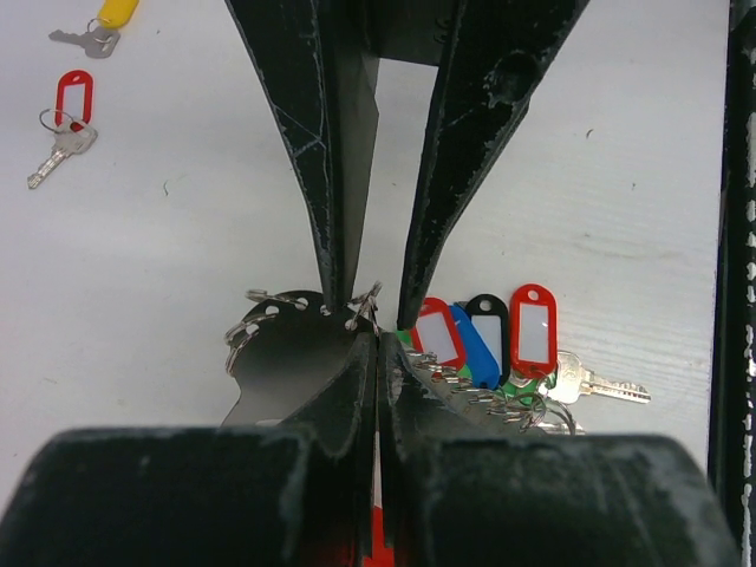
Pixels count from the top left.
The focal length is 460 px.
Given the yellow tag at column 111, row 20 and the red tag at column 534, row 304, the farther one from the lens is the yellow tag.
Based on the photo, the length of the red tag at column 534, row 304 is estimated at 0.047 metres.
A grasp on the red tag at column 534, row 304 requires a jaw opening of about 0.021 metres.
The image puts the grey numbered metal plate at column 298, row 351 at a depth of 0.146 metres.
